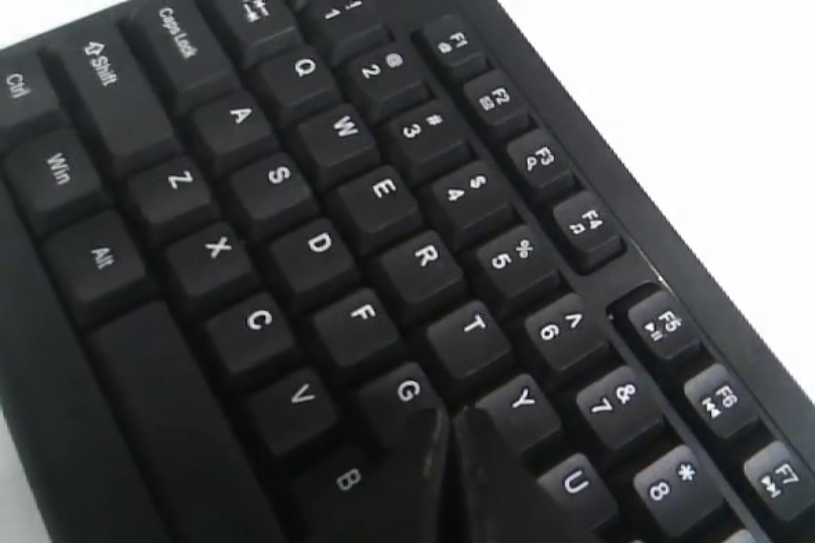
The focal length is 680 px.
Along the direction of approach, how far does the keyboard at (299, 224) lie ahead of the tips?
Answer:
2 in.
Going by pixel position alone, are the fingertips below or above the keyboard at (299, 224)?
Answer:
Below.
